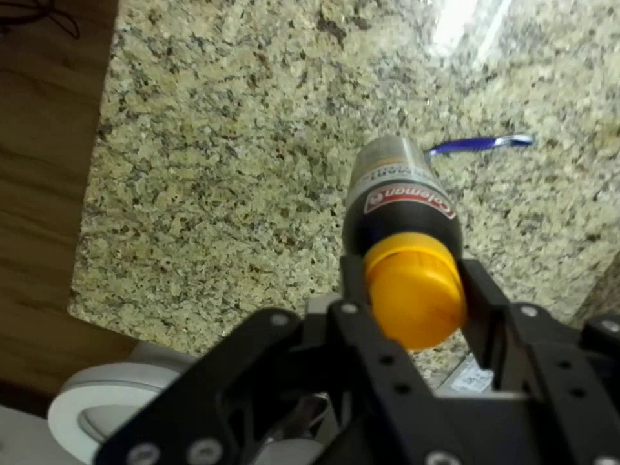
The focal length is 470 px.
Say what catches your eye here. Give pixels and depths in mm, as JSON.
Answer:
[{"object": "blue razor", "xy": [472, 144], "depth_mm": 443}]

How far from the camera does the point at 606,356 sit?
11.3 centimetres

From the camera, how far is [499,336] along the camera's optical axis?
13.0 centimetres

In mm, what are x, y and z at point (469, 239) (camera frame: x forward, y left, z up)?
(493, -168, -7)

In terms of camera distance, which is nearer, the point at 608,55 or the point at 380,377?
the point at 380,377

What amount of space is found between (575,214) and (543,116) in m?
0.110

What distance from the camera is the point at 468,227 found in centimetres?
48.8

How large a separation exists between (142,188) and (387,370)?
1.501 ft

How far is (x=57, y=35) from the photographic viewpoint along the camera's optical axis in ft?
4.168

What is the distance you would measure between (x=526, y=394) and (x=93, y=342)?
5.938 feet

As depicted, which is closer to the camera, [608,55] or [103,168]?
[608,55]

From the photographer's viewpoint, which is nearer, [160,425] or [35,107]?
[160,425]

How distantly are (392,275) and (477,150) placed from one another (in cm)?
35.1

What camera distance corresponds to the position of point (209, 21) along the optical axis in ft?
1.425

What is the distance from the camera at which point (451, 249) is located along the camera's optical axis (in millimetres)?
169

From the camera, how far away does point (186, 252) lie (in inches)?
20.80

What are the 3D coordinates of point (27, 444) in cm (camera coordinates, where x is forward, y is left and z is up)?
(170.3, 98.9, -74.3)

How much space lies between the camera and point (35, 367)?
5.748ft
